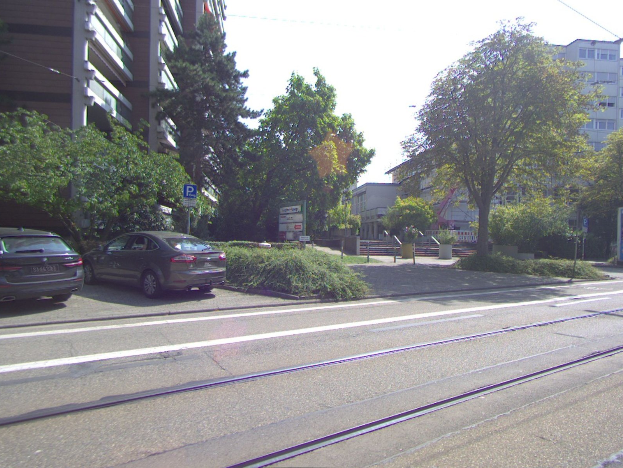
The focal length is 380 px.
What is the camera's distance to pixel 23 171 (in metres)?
12.3

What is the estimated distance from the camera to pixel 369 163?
2785 centimetres

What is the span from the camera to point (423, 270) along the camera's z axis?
16.2m

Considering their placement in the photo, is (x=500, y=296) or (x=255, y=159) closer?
(x=500, y=296)

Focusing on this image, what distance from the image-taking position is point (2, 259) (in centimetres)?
644

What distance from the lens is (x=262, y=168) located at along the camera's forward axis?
89.5 ft

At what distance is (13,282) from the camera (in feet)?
21.4

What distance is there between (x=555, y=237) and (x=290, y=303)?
29878mm

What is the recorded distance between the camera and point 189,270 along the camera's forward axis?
27.8 feet

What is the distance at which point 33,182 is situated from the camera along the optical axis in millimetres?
11681

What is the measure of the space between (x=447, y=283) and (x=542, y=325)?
5.69 meters

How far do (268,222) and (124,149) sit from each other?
1509 cm

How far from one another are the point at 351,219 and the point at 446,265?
63.2 ft

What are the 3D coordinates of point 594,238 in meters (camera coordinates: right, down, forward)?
(24.99, 0.36, 34.90)

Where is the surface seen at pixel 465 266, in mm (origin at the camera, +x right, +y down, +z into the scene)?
(7120, 1464, 18012)

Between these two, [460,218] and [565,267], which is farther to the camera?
[460,218]

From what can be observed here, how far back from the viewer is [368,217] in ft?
157

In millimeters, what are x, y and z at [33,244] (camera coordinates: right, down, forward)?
(-5102, 181, 6832)

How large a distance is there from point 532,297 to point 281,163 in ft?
55.4

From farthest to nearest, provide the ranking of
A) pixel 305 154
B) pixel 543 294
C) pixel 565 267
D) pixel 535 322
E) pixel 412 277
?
pixel 305 154 > pixel 565 267 > pixel 412 277 > pixel 543 294 > pixel 535 322

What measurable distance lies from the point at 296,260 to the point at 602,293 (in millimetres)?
8996

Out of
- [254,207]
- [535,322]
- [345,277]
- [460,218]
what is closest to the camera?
[535,322]

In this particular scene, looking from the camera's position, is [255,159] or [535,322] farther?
[255,159]
